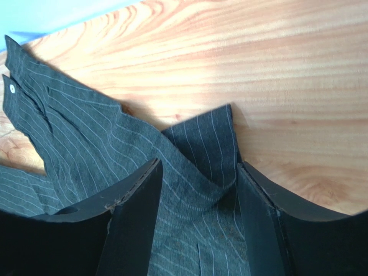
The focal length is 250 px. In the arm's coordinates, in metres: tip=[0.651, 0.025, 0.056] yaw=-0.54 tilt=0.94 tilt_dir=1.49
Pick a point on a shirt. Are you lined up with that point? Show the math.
Shirt: at (205, 143)
Going straight down, the gripper lands at: (217, 159)
Error right in the image ≈ -0.009 m
Error up in the image ≈ 0.011 m
Image right, in the arm's axes = (cos(yaw), sin(yaw)) = (cos(-0.54), sin(-0.54)) = (0.858, -0.514)
Image up, in the arm's axes = (-sin(yaw), cos(yaw)) = (0.514, 0.858)
Move = error right * image right + error up * image up = -0.009 * (0.858, -0.514) + 0.011 * (0.514, 0.858) = (-0.002, 0.014) m
New position = tip + move = (0.651, 0.025) + (-0.002, 0.014) = (0.649, 0.039) m
Distance to move = sqrt((-0.002)^2 + 0.014^2) = 0.014 m
Lined up (within 0.02 m)? 0.014 < 0.02, so yes
